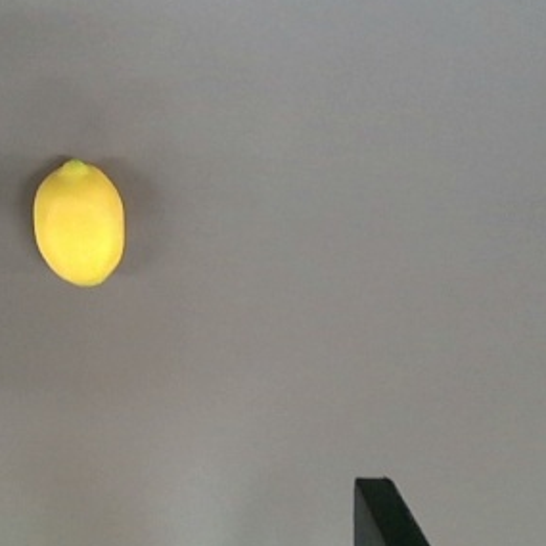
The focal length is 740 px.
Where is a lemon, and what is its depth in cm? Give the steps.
Pixel: (79, 211)
Opposite edges: (78, 159), (78, 284)
Size in pixels = 284 - 159 = 125 px
Actual size ~ 8.8 cm
Distance = focal length * actual size / size in pixels = 740 * 8.8 / 125 = 52.1 cm
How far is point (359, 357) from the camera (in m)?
0.60
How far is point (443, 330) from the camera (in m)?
0.60
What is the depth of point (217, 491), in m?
0.65
